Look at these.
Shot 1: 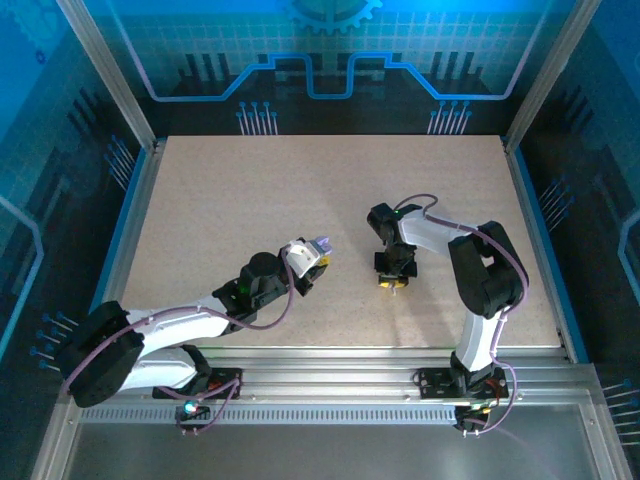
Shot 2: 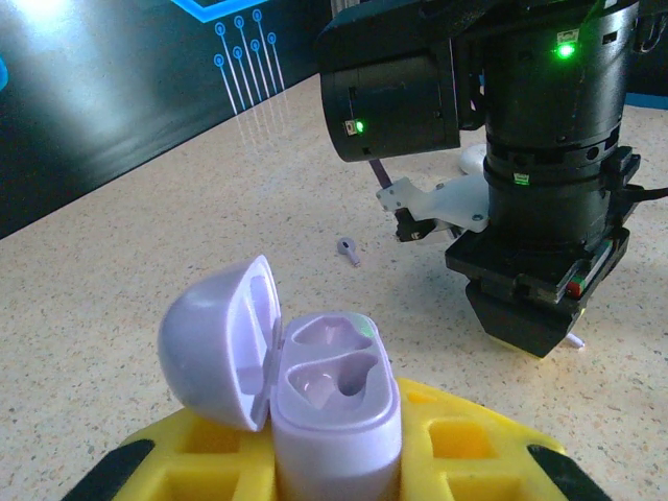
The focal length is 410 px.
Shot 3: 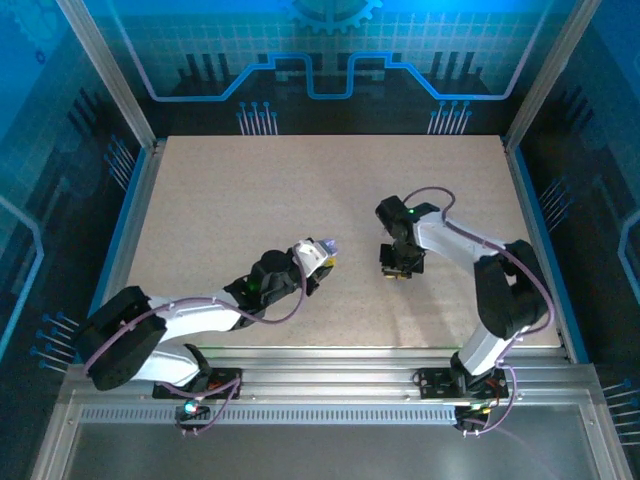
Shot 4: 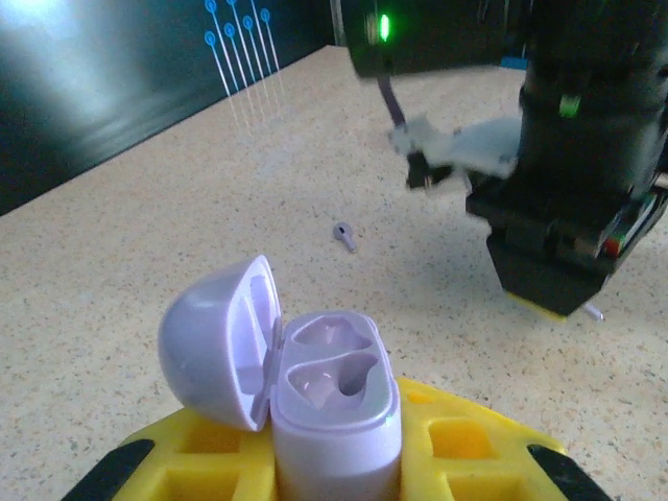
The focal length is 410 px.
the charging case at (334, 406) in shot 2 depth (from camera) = 5.9cm
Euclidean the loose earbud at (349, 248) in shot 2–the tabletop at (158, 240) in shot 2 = 21.2cm
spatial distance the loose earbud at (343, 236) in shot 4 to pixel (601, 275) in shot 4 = 19.9cm
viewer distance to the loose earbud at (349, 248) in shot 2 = 36.2cm
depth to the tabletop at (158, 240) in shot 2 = 43.0cm
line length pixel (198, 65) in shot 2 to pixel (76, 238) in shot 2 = 30.8cm
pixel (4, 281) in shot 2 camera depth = 41.6cm
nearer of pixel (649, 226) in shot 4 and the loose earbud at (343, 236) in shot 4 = Pixel (649, 226) in shot 4
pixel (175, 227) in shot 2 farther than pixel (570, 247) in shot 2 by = 24.6cm
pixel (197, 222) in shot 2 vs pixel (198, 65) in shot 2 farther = Pixel (198, 65) in shot 2
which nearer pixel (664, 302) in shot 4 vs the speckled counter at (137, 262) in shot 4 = Pixel (664, 302) in shot 4
